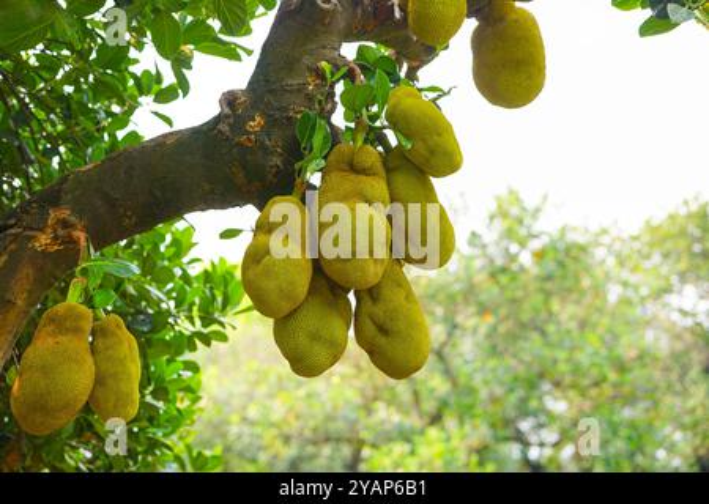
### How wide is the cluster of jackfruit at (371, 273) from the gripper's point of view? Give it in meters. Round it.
0.4

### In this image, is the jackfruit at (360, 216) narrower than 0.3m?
Yes.

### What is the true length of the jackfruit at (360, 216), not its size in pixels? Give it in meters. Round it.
0.3

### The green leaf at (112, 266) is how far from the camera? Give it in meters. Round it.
3.5

